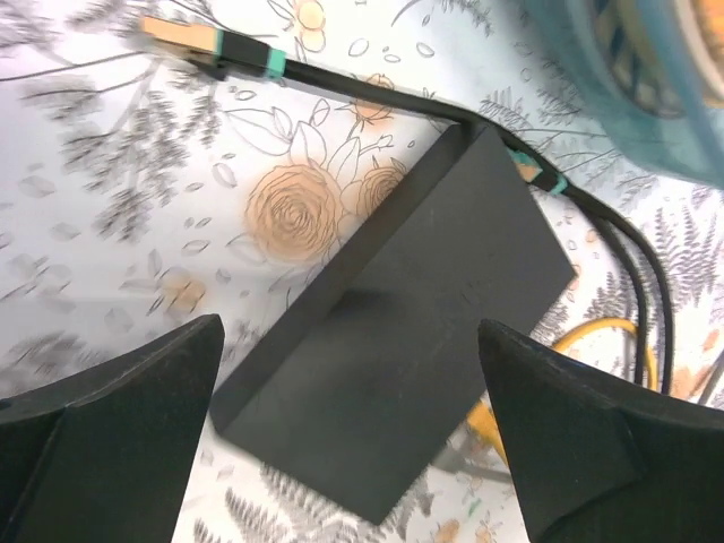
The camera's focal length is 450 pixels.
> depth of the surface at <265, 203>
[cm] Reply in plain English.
16.7 cm.
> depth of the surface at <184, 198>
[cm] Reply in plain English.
15.4 cm.
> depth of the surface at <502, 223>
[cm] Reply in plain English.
19.2 cm.
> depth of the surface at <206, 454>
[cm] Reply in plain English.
18.2 cm.
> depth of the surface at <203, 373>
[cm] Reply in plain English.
13.3 cm.
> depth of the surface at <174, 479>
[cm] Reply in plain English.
11.3 cm.
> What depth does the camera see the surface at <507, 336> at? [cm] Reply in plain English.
12.5 cm from the camera.
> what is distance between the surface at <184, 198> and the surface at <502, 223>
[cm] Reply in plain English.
Somewhere around 12.9 cm.
